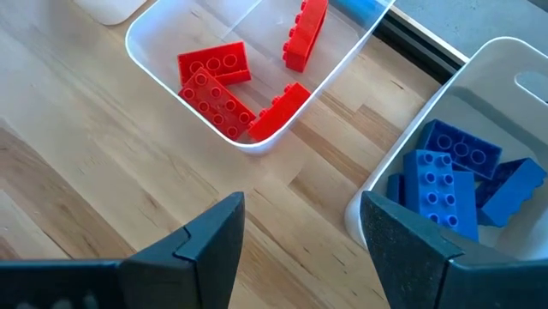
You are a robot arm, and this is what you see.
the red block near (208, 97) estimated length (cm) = 6.4
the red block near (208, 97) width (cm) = 3.1
